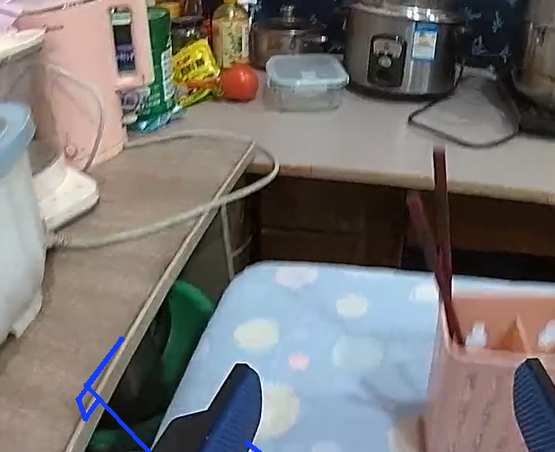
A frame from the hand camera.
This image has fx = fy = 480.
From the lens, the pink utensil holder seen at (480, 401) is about 28.2 cm away.
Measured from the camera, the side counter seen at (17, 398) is 34.2 cm away.
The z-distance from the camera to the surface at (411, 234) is 86.8 cm.
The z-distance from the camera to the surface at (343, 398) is 41.1 cm.
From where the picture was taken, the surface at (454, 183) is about 66.3 cm away.
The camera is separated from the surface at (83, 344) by 39.4 cm.
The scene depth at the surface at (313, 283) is 54.9 cm.
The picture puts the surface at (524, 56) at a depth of 79.9 cm.
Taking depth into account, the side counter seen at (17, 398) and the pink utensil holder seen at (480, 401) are 36.1 cm apart.
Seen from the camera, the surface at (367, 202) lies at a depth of 85.3 cm.
